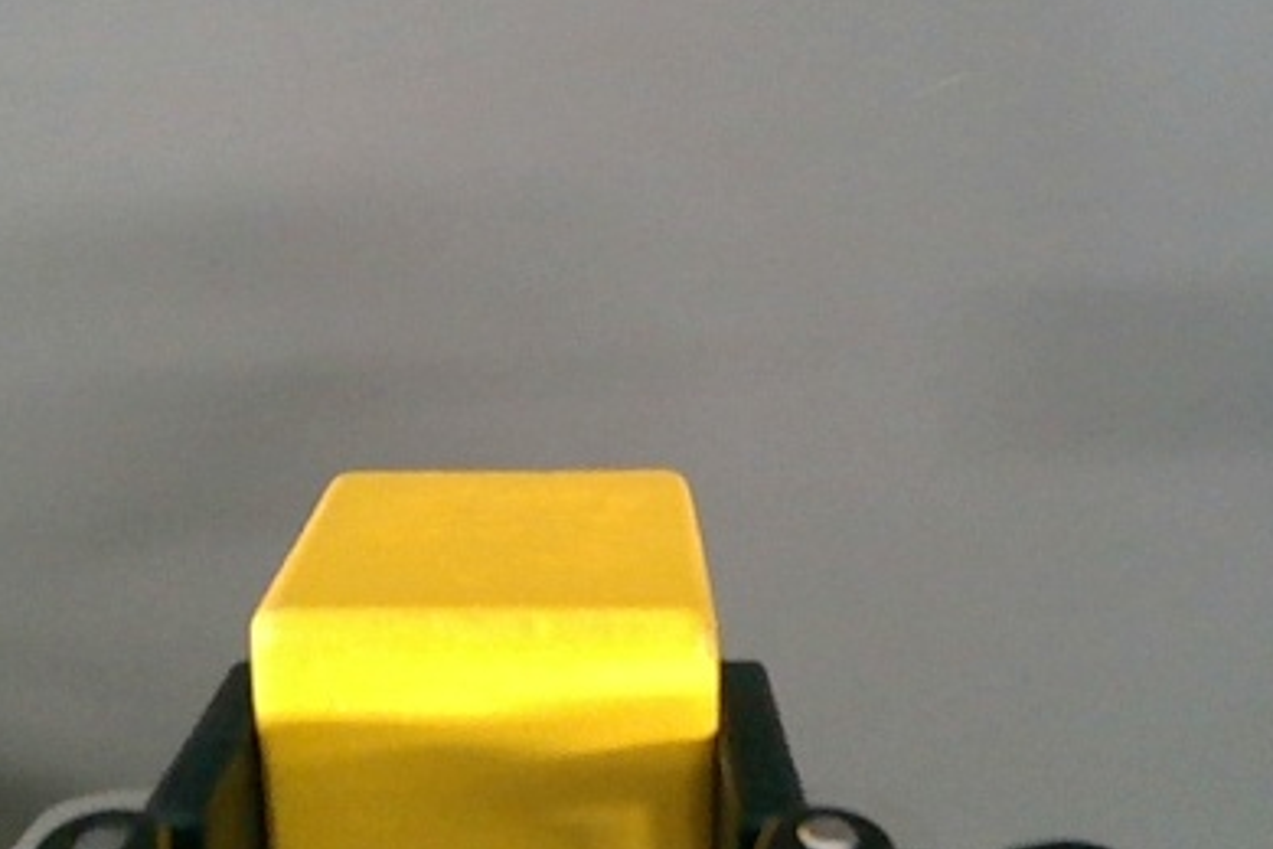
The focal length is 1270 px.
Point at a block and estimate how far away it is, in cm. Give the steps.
Pixel: (484, 644)
Endpoints: (262, 747), (713, 747)
Span in the image = 713 - 262 = 451 px
True span: about 4.8 cm
Depth = focal length * true span / span in the image = 1270 * 4.8 / 451 = 13.5 cm
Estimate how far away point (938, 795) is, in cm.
47.0
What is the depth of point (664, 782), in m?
0.135
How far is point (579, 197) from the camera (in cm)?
41.5
